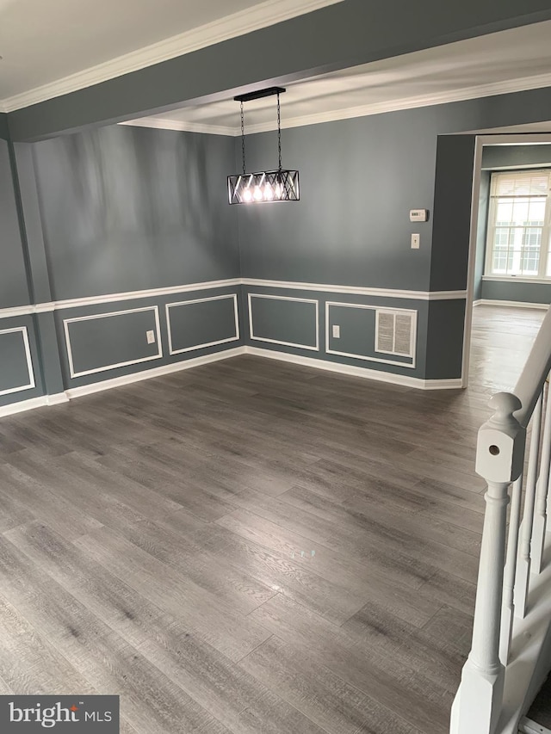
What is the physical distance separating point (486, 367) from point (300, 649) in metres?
4.31

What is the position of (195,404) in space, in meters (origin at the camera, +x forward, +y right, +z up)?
(4.83, -0.71, -0.33)

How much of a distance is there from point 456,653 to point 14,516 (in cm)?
239

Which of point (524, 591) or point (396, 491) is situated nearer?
point (524, 591)

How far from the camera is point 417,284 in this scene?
16.1 feet

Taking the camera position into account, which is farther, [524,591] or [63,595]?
[63,595]

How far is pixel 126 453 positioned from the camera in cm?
385

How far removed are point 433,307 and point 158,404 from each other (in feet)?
8.53

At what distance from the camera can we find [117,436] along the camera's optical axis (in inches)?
164

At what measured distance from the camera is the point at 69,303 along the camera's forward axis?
4945mm

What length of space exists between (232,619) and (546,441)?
141 cm

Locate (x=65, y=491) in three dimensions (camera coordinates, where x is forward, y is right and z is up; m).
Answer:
(3.33, -1.29, -0.76)

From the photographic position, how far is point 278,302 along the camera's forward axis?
19.9 ft

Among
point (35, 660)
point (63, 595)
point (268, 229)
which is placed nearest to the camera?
point (35, 660)

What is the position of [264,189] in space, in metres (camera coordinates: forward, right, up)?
(4.52, -0.09, 1.47)

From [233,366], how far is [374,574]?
149 inches

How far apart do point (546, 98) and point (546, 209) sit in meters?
5.28

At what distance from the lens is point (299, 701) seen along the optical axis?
183 centimetres

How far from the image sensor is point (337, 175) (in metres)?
5.24

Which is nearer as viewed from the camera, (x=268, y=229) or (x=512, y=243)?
(x=268, y=229)

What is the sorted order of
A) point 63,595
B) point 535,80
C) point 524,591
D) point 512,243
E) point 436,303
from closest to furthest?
point 524,591 < point 63,595 < point 535,80 < point 436,303 < point 512,243

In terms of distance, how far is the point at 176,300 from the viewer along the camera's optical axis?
576 centimetres

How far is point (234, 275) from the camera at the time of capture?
6.31 m
